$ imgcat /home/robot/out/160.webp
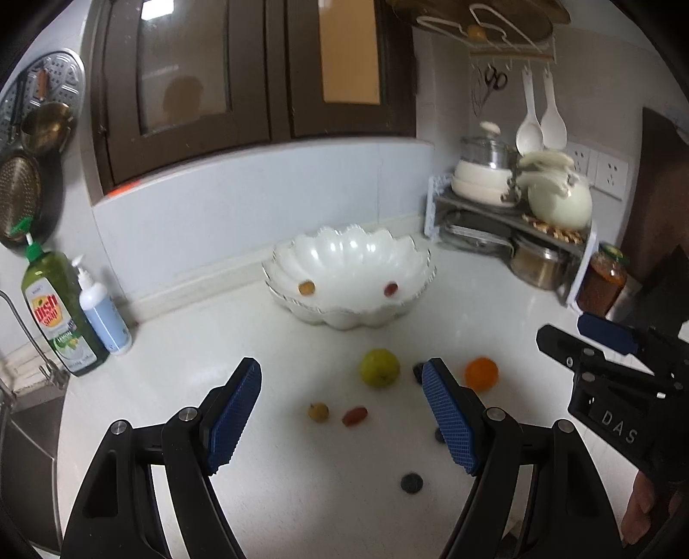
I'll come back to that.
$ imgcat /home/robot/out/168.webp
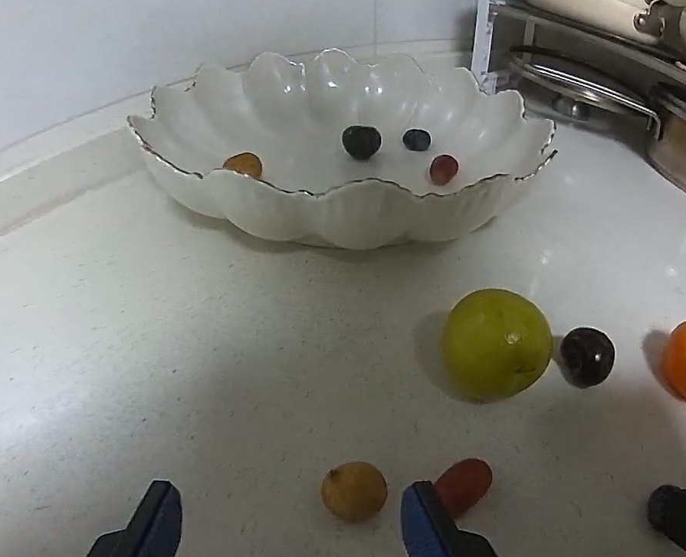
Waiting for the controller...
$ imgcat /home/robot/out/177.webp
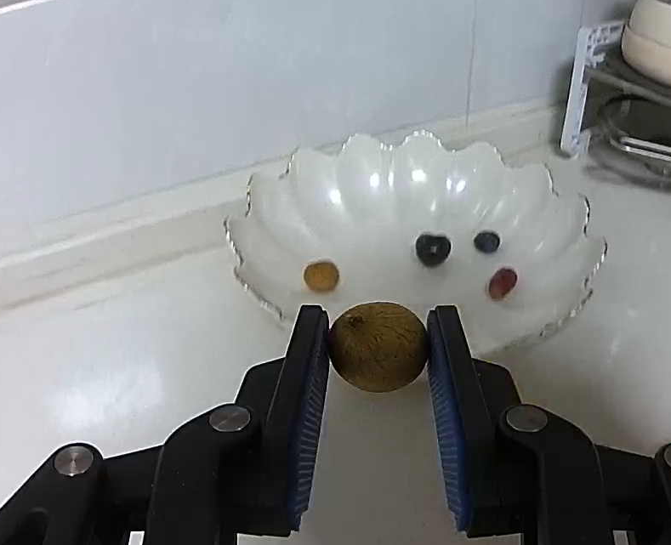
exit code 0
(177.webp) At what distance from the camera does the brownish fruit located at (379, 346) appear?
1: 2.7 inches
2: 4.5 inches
2

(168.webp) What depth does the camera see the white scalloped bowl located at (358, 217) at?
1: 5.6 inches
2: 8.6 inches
2

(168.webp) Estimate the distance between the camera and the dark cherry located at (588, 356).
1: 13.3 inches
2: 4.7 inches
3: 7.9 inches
3

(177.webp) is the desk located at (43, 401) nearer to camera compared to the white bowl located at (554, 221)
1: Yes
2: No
1

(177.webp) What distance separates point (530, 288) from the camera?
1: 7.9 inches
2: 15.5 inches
2

